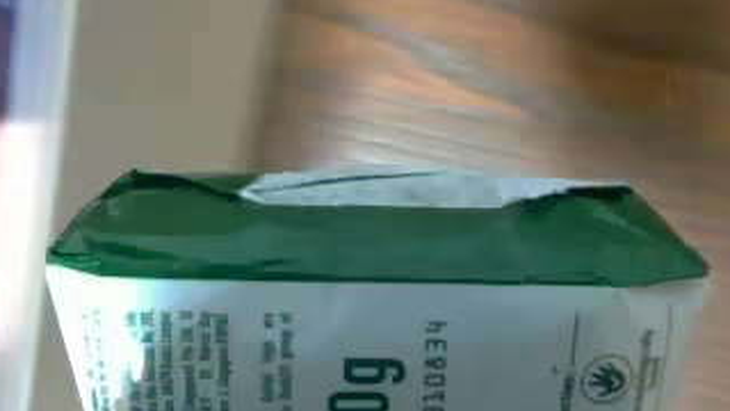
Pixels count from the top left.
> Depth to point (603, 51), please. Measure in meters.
0.18 m, roughly.
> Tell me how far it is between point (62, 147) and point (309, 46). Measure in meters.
Best guess: 0.09 m.
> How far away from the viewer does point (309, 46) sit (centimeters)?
Approximately 20 cm.
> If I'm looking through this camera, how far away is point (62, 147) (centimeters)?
That's 12 cm.
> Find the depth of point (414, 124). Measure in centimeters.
Approximately 19 cm.
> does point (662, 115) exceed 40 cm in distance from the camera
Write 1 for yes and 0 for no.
0
